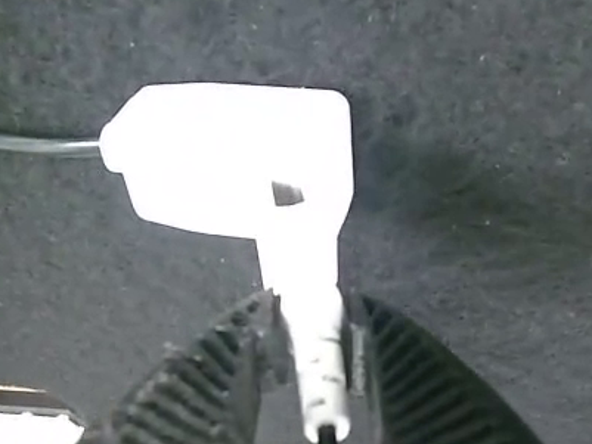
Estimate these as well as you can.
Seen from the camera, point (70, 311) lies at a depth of 216 mm.
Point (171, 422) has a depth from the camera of 98 mm.
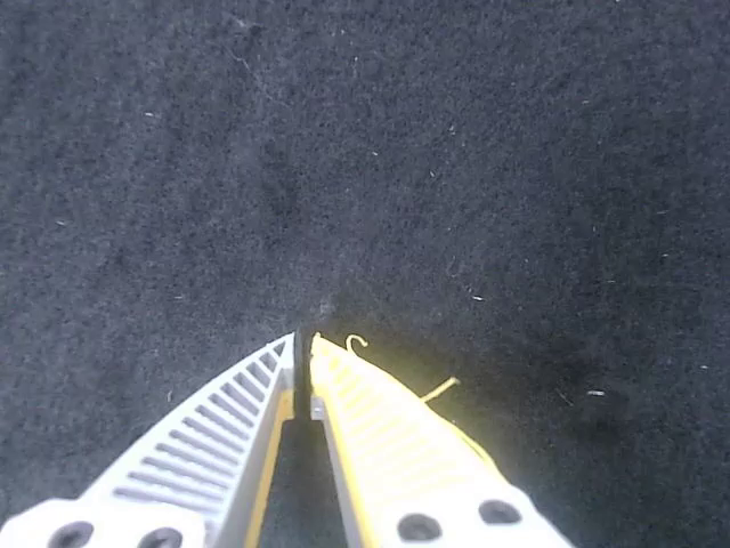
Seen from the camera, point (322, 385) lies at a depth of 108 mm.
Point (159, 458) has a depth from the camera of 81 mm.
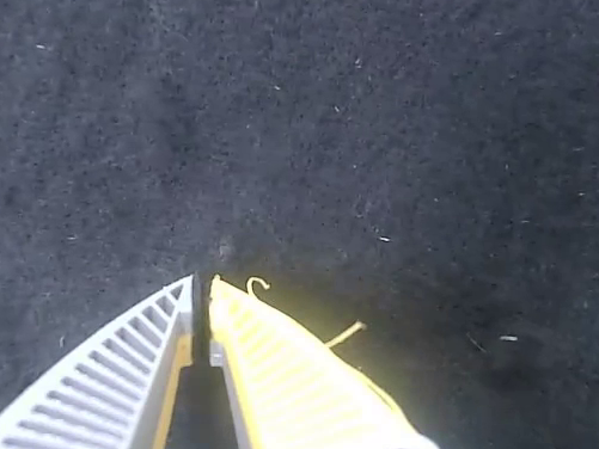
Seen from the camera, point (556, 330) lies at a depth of 145 mm.
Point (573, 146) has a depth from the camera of 146 mm.
